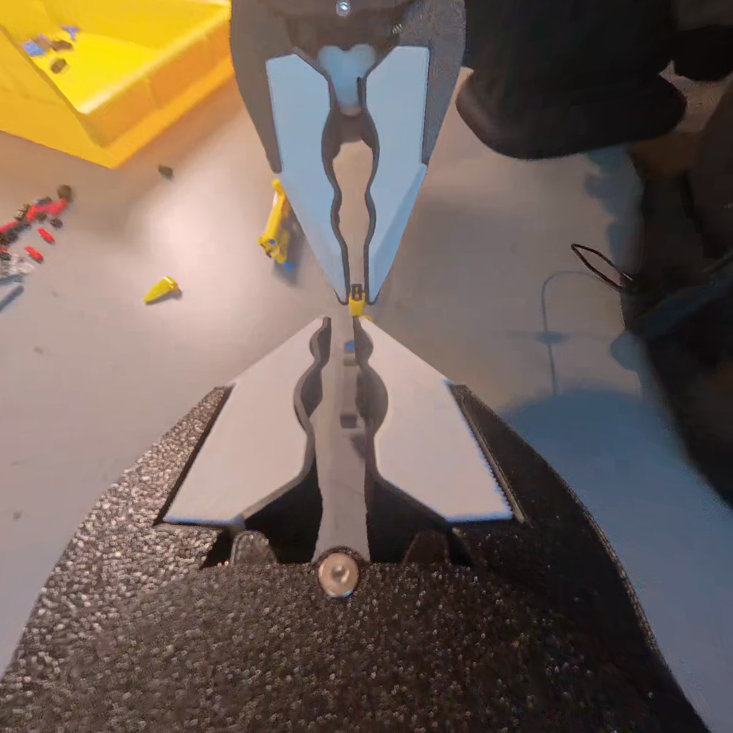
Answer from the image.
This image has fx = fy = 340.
how far away is the table near (72, 390) from the yellow beam assembly near (277, 230)
0.156 metres
How far into the scene is the spot at pixel (156, 597), counting from the camera?
0.049 metres
Camera-to-yellow beam assembly near (277, 230) range?
0.223 metres
Given the table near (72, 390) and the spot at pixel (682, 590), return the one farther from the camera.
the table near (72, 390)
What's the camera depth reading for the spot at pixel (171, 150)?
0.291 metres
How far does the camera sit from the spot at pixel (659, 159)?
0.284 metres
Which is farther away in this picture, the spot at pixel (29, 278) or the spot at pixel (573, 181)?
the spot at pixel (573, 181)
